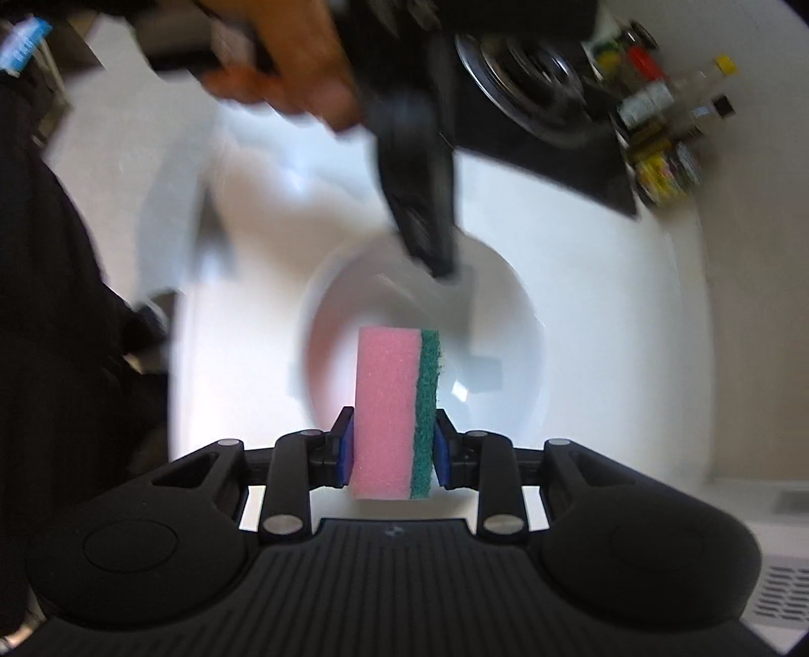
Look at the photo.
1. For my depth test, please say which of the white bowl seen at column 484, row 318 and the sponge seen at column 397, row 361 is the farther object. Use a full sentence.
Of the white bowl seen at column 484, row 318 and the sponge seen at column 397, row 361, the more distant from the viewpoint is the white bowl.
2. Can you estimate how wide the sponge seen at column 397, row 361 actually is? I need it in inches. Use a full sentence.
Edge to edge, the sponge seen at column 397, row 361 spans 1.0 in.
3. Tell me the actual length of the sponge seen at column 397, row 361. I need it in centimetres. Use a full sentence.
Along its longest axis, the sponge seen at column 397, row 361 measures 5.7 cm.
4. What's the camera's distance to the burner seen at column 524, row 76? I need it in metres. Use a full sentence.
The distance from the camera to the burner seen at column 524, row 76 is 0.337 m.
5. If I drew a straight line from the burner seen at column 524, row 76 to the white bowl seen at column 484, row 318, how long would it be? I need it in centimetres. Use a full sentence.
The actual distance between the burner seen at column 524, row 76 and the white bowl seen at column 484, row 318 is close to 29.3 cm.
